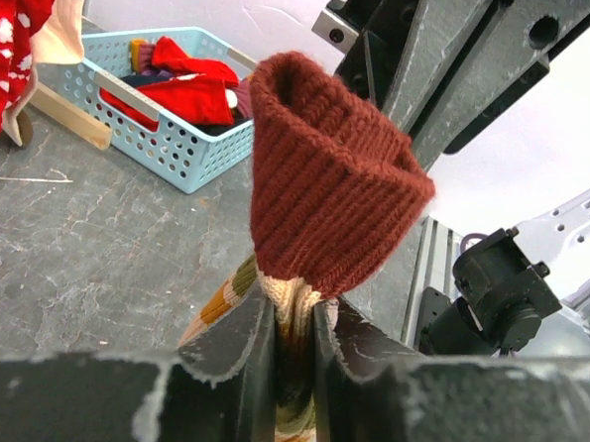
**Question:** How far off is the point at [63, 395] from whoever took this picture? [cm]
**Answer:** 3.4 cm.

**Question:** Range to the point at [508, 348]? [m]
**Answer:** 0.386 m.

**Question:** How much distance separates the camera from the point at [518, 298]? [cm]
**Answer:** 36.4 cm.

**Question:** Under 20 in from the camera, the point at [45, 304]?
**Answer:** Yes.

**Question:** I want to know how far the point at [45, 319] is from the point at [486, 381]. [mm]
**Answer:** 341 mm.

